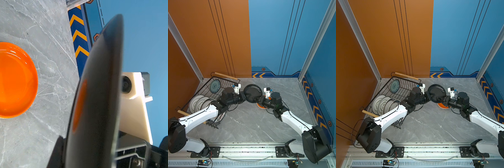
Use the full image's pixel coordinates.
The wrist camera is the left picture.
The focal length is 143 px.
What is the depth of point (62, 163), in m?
0.071
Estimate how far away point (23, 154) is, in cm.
33.5
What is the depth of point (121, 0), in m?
0.663
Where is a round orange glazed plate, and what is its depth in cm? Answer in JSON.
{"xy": [4, 80], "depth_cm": 32.1}
